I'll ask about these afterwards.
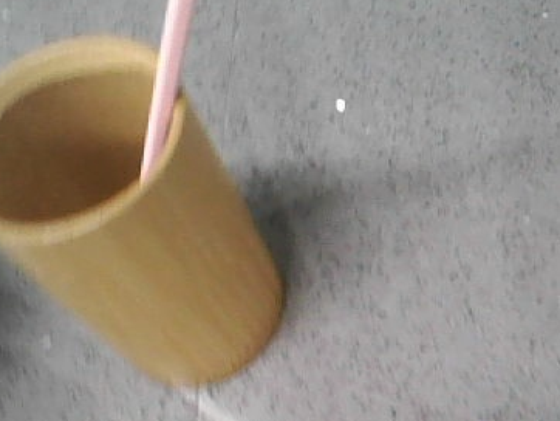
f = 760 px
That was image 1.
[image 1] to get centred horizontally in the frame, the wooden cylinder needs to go right.
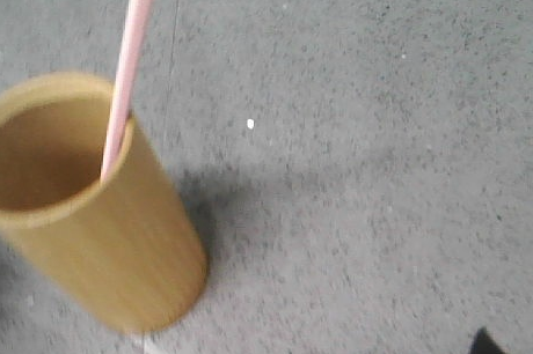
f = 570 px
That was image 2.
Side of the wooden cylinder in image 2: left.
